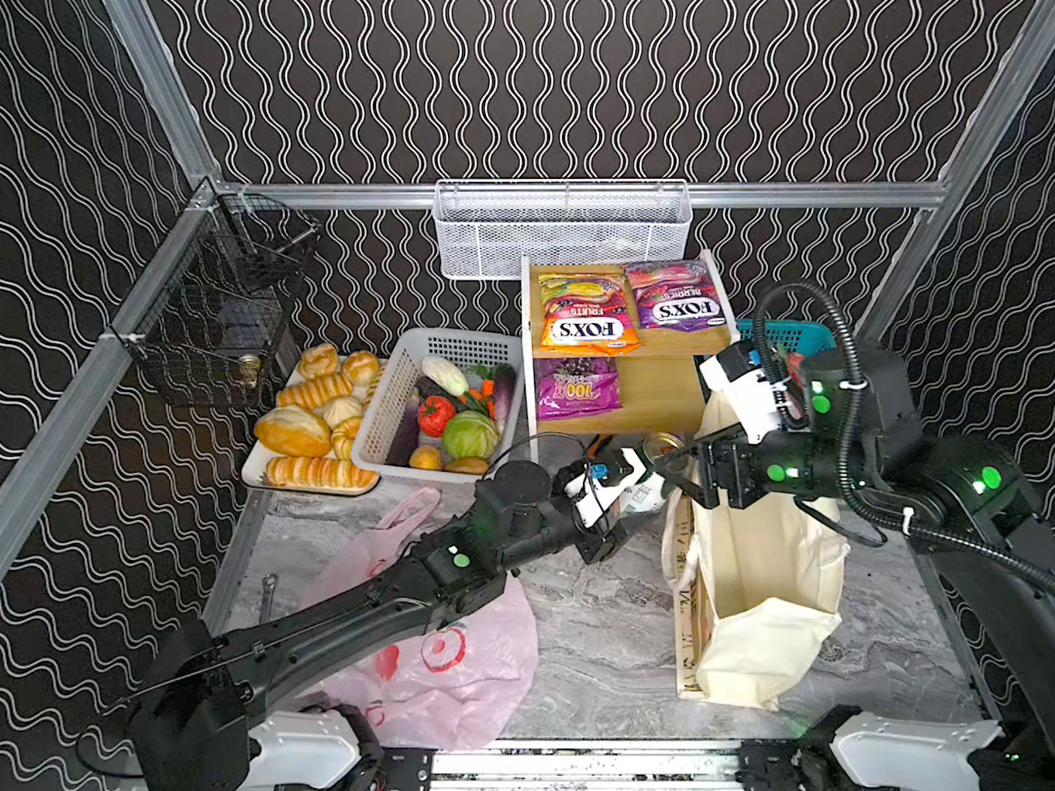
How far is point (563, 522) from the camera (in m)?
0.62
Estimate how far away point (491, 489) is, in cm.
54.4
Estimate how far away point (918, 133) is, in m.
0.90
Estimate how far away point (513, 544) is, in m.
0.57
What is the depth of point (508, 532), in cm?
56.4
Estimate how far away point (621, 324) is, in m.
0.79
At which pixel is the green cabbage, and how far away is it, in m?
(470, 435), 1.009 m
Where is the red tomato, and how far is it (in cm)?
(434, 412), 107.2 cm
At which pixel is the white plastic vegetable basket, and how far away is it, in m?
(443, 405), 1.078 m
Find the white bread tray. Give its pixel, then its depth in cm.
(256, 471), 105.9 cm
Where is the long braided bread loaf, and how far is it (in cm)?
(284, 470), 102.9 cm
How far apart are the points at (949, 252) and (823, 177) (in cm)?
24.6
